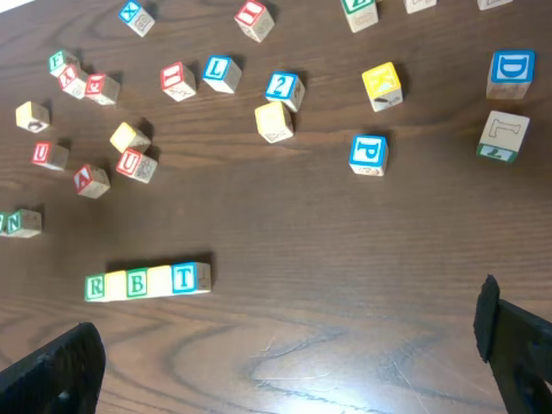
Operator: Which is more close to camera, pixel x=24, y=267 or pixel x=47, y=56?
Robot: Checking pixel x=24, y=267 against pixel x=47, y=56, the one with less depth is pixel x=24, y=267.
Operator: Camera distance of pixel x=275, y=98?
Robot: The camera sees pixel x=275, y=98 at a depth of 390 mm.
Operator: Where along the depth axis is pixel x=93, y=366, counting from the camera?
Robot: The depth of pixel x=93, y=366 is 93 mm.
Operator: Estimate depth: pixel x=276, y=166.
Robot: The distance from the camera to pixel x=276, y=166 is 407 mm.
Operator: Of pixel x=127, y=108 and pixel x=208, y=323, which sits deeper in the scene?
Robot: Of the pair pixel x=127, y=108 and pixel x=208, y=323, the one farther out is pixel x=127, y=108.
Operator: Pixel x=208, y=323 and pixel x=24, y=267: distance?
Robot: Pixel x=208, y=323 and pixel x=24, y=267 are 304 mm apart.
